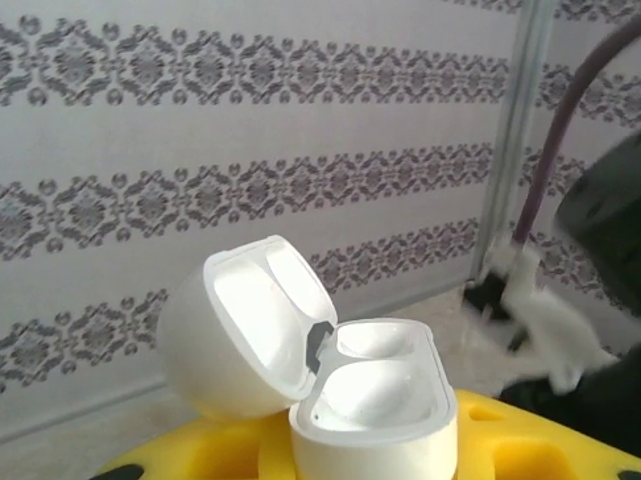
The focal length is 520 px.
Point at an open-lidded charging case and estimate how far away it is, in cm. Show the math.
Pixel: (255, 344)
Opposite edges: (179, 288), (423, 436)
Apparent size = √((423 − 179)² + (436 − 288)²) = 285 px
Physical size ≈ 3.5 cm
Distance = focal length × physical size / apparent size = 520 × 3.5 / 285 = 6.4 cm
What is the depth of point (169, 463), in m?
0.06
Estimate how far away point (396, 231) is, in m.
0.78
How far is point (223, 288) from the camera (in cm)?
6.8
